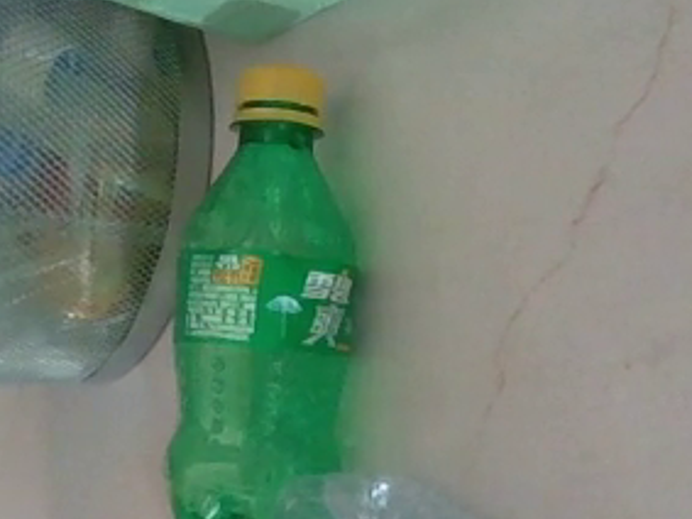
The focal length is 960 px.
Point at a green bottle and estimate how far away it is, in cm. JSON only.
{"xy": [267, 280], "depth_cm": 30.4}
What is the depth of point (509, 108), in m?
0.290
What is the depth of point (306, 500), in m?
0.284
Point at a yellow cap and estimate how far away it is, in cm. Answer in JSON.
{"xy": [272, 91], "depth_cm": 31.7}
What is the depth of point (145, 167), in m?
0.398
